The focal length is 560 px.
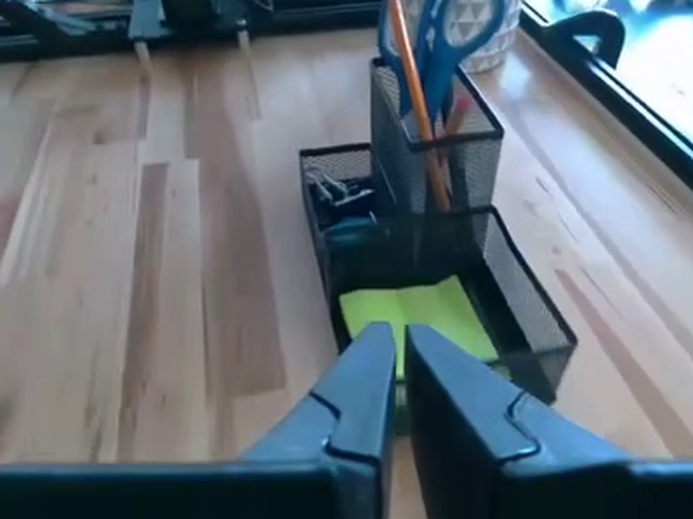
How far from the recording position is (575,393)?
0.295m

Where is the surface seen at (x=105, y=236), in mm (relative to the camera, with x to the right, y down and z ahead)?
(-164, -16, 385)

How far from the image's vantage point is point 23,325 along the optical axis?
13.01 inches

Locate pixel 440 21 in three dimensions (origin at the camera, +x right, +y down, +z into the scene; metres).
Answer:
(0.056, -0.141, 0.330)

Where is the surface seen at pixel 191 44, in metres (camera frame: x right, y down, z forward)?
(-0.163, -0.227, 0.592)

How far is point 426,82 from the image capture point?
1.116ft

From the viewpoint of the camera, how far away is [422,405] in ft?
0.292

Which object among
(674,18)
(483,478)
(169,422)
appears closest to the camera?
(483,478)

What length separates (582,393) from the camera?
11.62 inches

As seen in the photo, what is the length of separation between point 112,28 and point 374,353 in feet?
1.971

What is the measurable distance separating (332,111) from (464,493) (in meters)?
0.457

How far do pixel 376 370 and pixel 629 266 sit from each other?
33.0 cm

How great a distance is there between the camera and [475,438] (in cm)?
6.5

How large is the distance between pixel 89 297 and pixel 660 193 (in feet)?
1.314

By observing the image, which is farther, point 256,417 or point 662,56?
point 662,56

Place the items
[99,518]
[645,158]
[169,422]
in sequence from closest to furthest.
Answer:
[99,518]
[169,422]
[645,158]

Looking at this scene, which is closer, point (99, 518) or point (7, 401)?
point (99, 518)

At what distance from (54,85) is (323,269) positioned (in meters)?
0.367

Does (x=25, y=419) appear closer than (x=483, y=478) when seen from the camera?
No

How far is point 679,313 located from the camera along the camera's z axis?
33.1cm

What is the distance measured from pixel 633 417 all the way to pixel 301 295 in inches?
7.53

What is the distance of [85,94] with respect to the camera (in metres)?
0.523

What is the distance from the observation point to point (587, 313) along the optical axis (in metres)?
0.333
